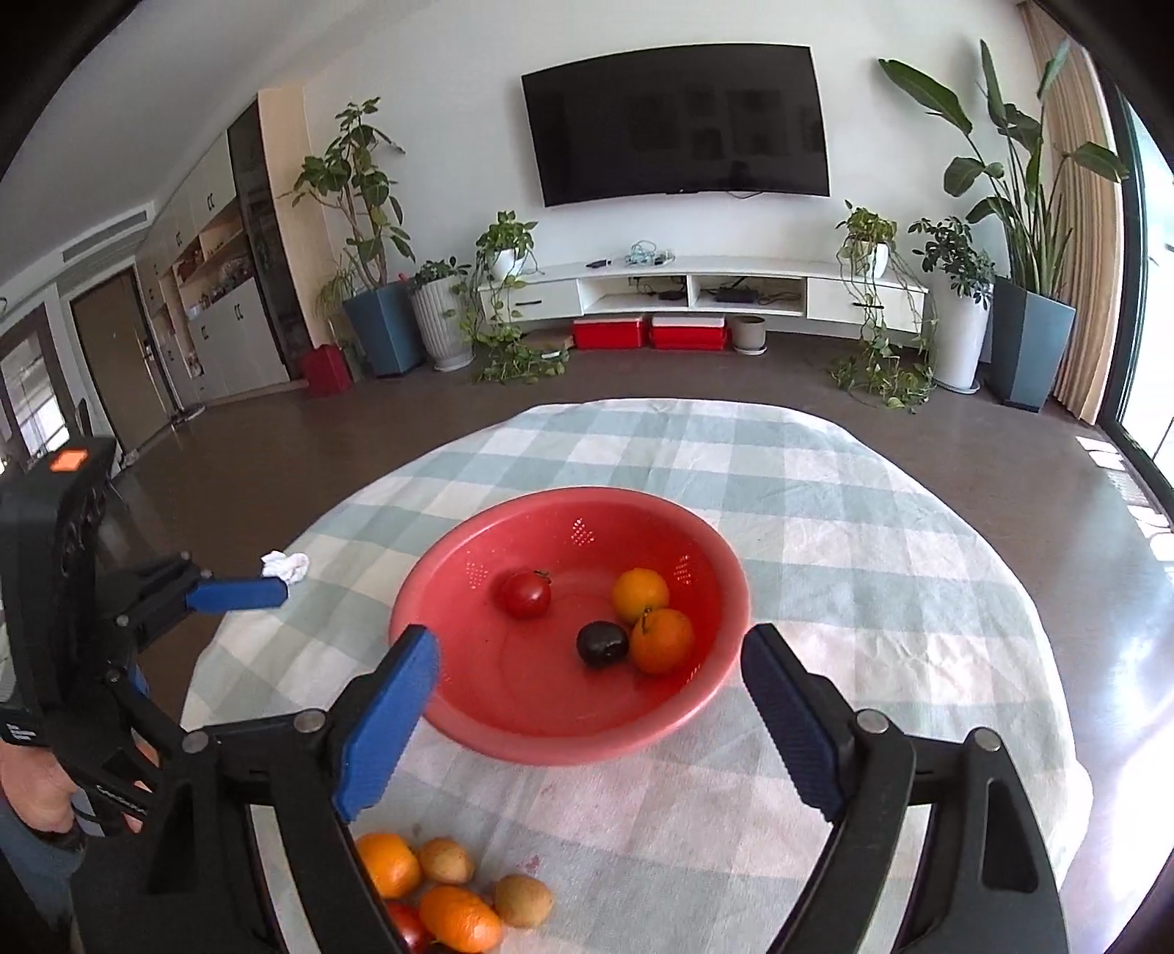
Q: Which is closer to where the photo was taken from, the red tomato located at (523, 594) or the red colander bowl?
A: The red colander bowl.
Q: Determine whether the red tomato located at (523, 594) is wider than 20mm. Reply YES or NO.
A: YES.
